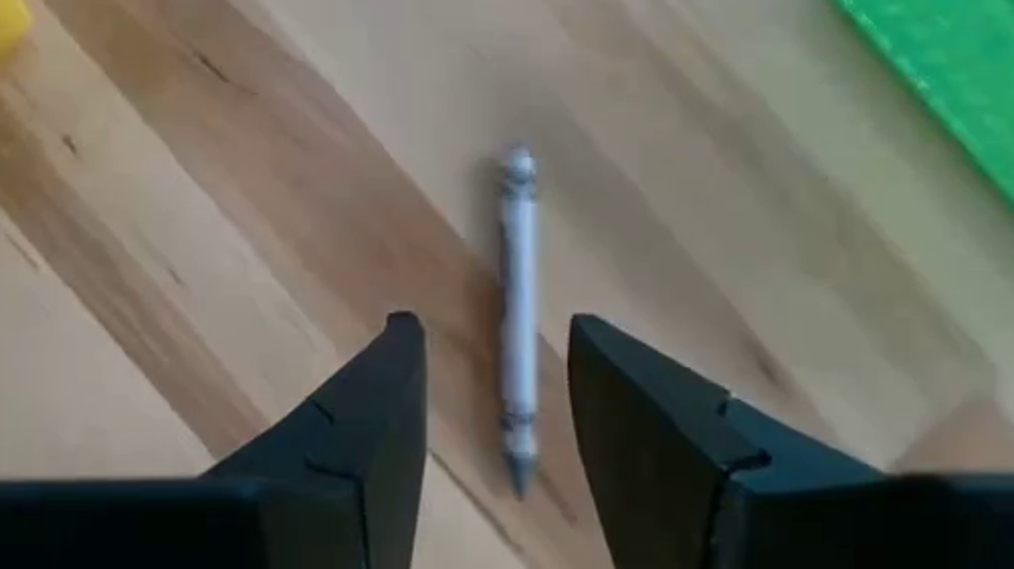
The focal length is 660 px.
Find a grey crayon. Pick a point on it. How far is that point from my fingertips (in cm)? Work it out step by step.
Where the fingertips would meet: at (509, 341), depth ~ 10.9 cm
Grey crayon: at (516, 315), depth ~ 16.8 cm
Ahead = object depth - fingertip depth = 16.8 - 10.9 = 5.9 cm
Right of the fingertips ~ 0.8 cm
Down from the fingertips ~ 0.4 cm
Total distance = sqrt(ahead**2 + right**2 + down**2) = sqrt(5.9**2 + 0.8**2 + 0.4**2) = 6.0 cm
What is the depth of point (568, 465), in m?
0.17
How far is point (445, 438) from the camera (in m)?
0.17
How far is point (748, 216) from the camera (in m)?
0.17
